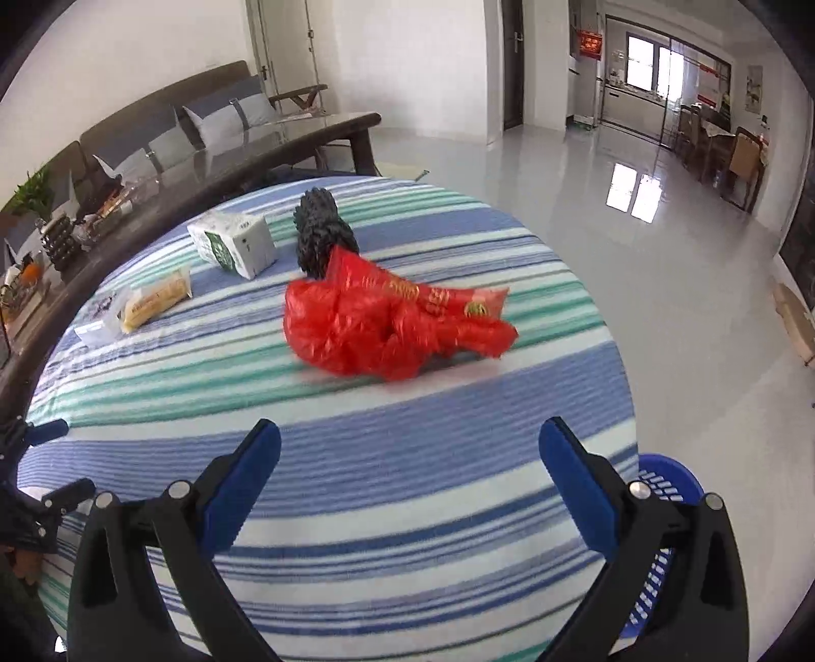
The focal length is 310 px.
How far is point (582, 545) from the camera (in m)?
0.10
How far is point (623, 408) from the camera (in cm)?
14.8
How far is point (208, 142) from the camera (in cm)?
137.8
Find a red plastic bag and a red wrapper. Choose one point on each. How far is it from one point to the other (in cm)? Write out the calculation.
Red plastic bag: at (355, 329), depth: about 15.5 cm
Red wrapper: at (349, 270), depth: about 20.2 cm
Gap in the image plane: about 4.3 cm
Depth gap = 20.2 - 15.5 = 4.7 cm
Distance = sqrt(gap in the image plane^2 + depth gap^2) = sqrt(4.3^2 + 4.7^2) = 6.4 cm
